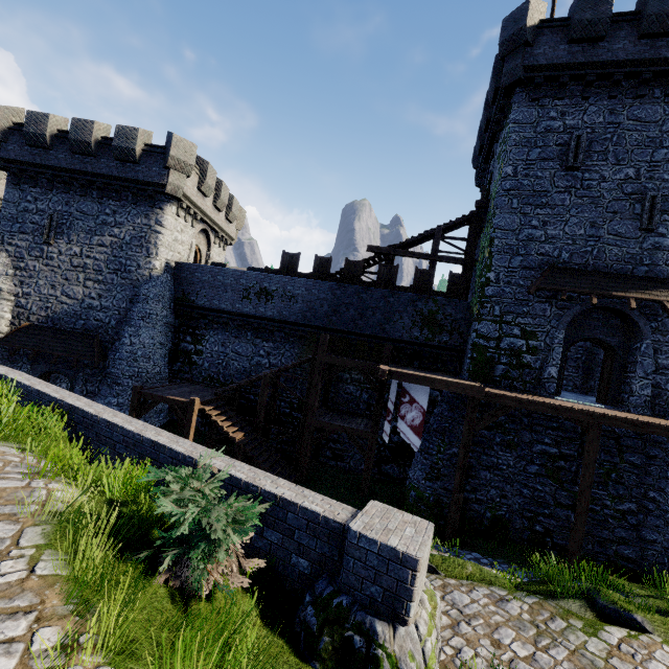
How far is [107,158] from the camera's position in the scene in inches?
746

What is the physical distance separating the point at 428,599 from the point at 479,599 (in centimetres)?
368

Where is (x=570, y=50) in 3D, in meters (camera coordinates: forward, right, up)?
(14.55, 10.25, 12.34)

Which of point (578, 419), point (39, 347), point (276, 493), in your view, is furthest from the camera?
point (39, 347)

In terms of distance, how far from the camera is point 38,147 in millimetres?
18953

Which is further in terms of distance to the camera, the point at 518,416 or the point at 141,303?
the point at 141,303

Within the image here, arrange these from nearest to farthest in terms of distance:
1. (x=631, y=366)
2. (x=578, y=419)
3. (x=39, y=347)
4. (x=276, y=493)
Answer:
(x=276, y=493) < (x=578, y=419) < (x=631, y=366) < (x=39, y=347)

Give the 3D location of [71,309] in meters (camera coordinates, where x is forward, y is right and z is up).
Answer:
(19.41, -15.25, 1.43)

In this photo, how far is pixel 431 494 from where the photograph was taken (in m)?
14.2

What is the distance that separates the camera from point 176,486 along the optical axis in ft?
12.5

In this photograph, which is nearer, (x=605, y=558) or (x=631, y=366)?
(x=605, y=558)

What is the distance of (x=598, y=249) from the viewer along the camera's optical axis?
14312 millimetres

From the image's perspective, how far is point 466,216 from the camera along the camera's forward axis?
1923cm

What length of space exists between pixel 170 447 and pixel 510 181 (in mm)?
17079

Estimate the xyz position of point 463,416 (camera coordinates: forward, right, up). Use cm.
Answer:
(1464, 565, -359)

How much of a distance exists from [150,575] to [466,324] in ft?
55.2

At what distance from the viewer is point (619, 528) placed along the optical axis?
506 inches

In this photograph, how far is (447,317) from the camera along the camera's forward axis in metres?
17.8

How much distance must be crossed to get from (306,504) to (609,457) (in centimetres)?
1436

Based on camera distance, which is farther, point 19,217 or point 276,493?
point 19,217

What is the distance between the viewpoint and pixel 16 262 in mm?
19469

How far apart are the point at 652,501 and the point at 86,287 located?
28846 mm

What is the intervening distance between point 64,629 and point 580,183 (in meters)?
19.7
